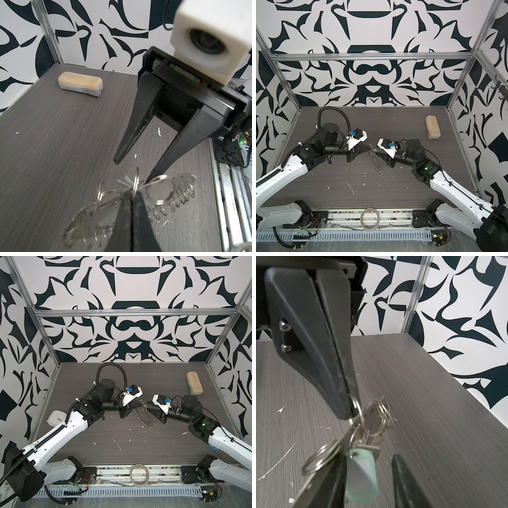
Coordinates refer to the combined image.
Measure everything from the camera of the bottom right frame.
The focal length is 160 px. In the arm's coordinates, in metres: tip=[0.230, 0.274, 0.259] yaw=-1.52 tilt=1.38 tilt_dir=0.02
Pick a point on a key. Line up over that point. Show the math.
Key: pixel (362, 473)
Where the gripper would land: (368, 461)
Error right in the image ≈ -0.003 m
Error up in the image ≈ -0.007 m
Image right, in the arm's axes = (cos(yaw), sin(yaw)) = (cos(-1.52), sin(-1.52)) = (0.051, -0.999)
Image up, in the arm's axes = (-sin(yaw), cos(yaw)) = (0.999, 0.051)
Move = error right · image right + error up · image up = -0.003 · (0.051, -0.999) + (-0.007) · (0.999, 0.051) = (-0.007, 0.003) m
New position = tip + move = (0.230, 0.274) + (-0.007, 0.003) = (0.223, 0.277) m
Distance to move = √((-0.007)² + 0.003²) = 0.008 m
Lined up already (within 0.02 m)? 0.008 < 0.02, so yes
